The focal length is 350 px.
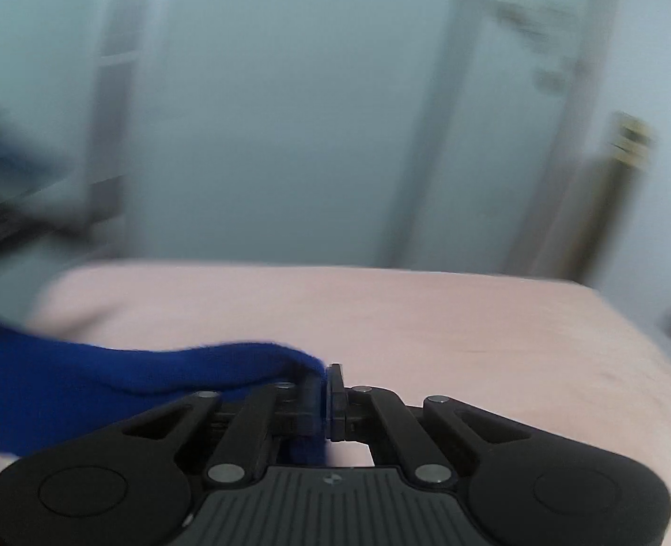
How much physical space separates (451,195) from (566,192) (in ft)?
2.46

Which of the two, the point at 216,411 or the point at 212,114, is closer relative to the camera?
the point at 216,411

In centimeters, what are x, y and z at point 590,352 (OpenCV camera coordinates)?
(31.7, 9.5, 34.4)

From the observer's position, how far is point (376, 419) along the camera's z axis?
0.09 metres

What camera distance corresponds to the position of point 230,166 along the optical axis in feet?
2.07

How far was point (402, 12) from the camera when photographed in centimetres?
59.5

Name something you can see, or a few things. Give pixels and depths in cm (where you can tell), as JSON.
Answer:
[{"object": "pink bed cover", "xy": [430, 322], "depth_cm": 32.0}, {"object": "dark blue garment", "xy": [99, 374]}]

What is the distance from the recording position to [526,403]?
0.25 meters

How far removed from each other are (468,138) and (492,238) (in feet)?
1.53

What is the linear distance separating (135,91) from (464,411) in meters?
0.63

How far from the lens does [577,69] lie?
37.74 inches

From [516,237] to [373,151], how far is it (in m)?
0.88

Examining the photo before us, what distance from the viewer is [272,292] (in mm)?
304

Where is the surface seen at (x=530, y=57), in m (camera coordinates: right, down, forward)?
(0.604, -0.675, 0.815)

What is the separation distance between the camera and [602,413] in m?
0.25

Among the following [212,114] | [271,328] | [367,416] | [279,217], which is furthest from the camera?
[279,217]

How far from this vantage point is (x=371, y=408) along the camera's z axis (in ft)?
0.30

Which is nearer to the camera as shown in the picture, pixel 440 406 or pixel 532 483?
pixel 532 483
